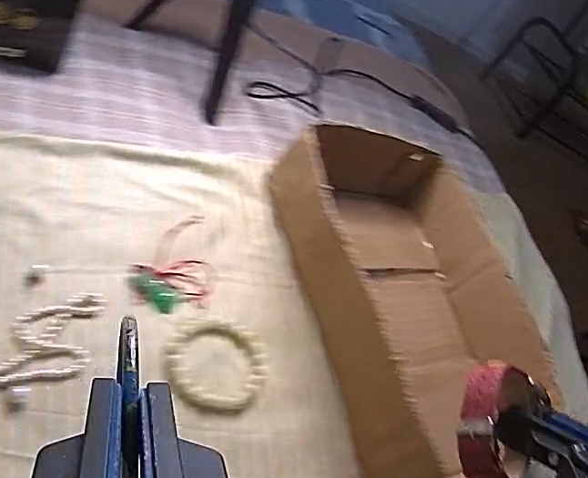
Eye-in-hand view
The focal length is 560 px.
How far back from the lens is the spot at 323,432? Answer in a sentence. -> From the lens, the spot at 323,432 is about 0.327 meters away.
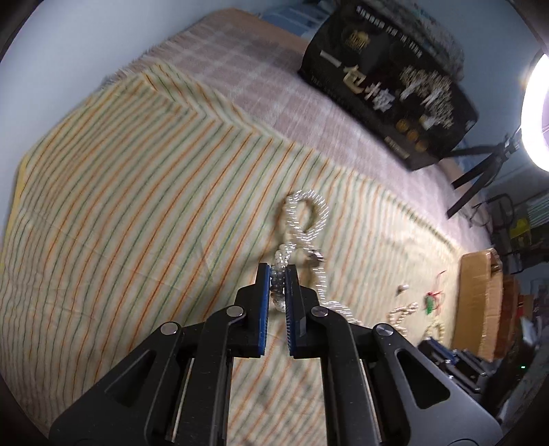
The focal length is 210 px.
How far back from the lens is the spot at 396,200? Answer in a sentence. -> From the lens, the spot at 396,200 is about 0.229 meters away.
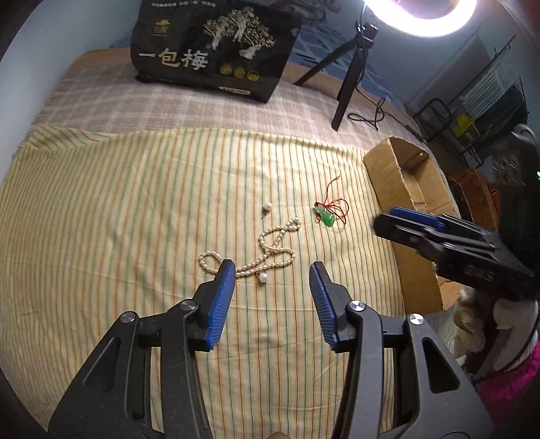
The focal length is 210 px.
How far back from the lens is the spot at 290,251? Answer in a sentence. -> From the lens, the spot at 290,251 is about 0.207 meters away.
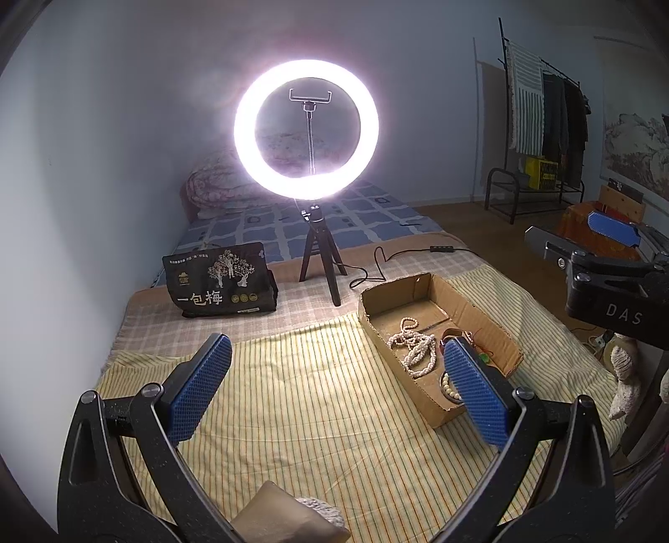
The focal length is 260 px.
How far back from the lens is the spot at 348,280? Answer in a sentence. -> From the lens, the spot at 348,280 is about 0.606 meters away.
